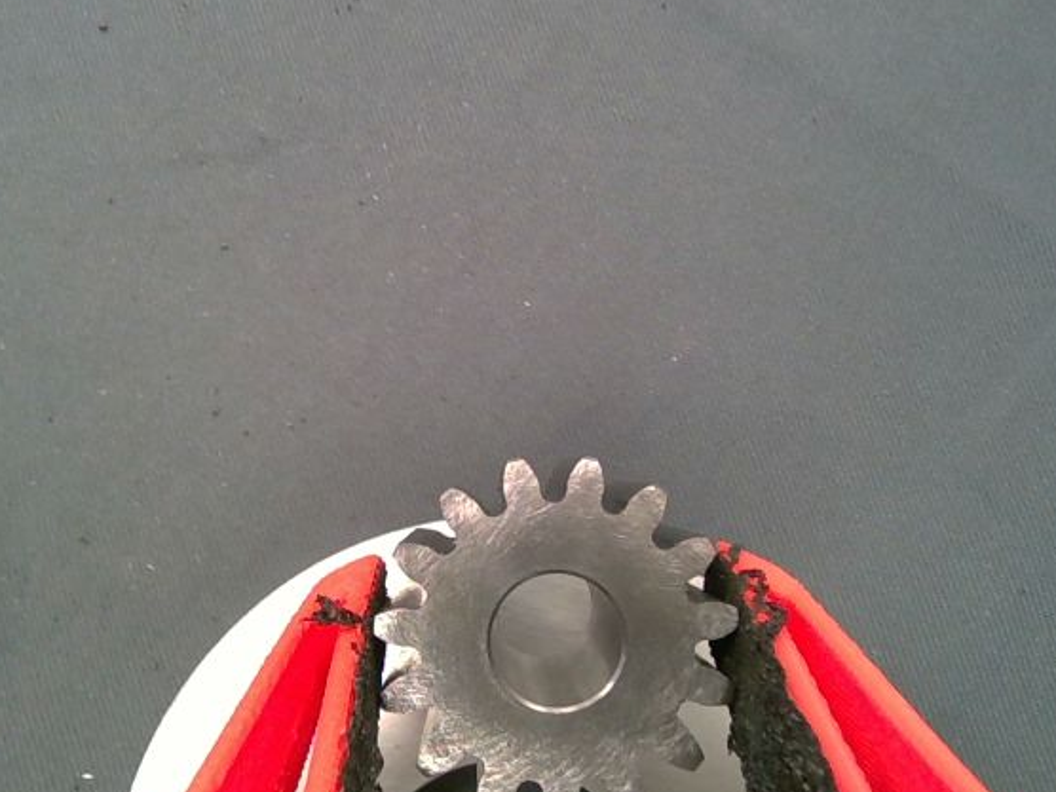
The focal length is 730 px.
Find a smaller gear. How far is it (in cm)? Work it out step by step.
Location: (557, 642)
Edge pixels: (406, 609), (725, 678)
Span in the image = √((725 - 406)² + (678 - 609)²) = 326 px
Real span ≈ 3.6 cm
Depth = focal length × real span / span in the image = 730 × 3.6 / 326 = 8.1 cm
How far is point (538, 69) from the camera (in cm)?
15.0
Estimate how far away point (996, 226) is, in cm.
15.1
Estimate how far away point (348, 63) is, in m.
0.15
